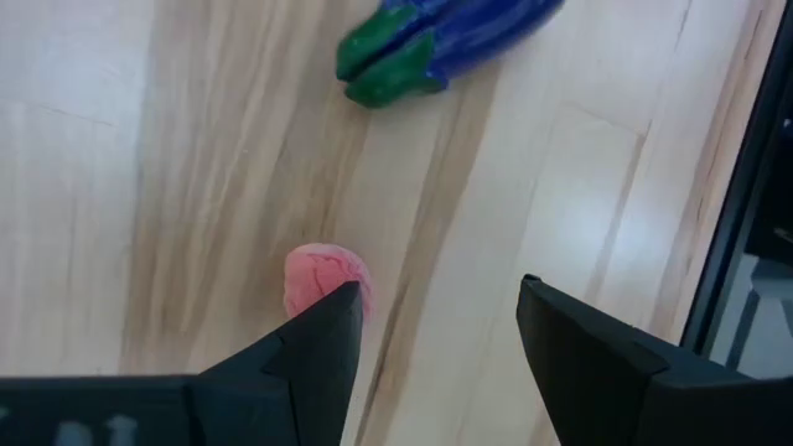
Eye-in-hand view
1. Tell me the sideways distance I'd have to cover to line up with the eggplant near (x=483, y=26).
Measured left/right from the fingertips, the eggplant near (x=483, y=26) sits 1.2 cm to the right.
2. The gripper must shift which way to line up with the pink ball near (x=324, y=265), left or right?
Aligning the TCP with the pink ball near (x=324, y=265) requires a shift to the left.
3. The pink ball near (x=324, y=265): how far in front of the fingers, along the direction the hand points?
Only counting the approach direction, the pink ball near (x=324, y=265) is forward of the fingertip plane by 1.0 cm.
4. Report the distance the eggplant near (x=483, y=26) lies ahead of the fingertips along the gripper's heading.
Depth-wise, along the approach, the eggplant near (x=483, y=26) lies in front of the fingers by 2.4 cm.
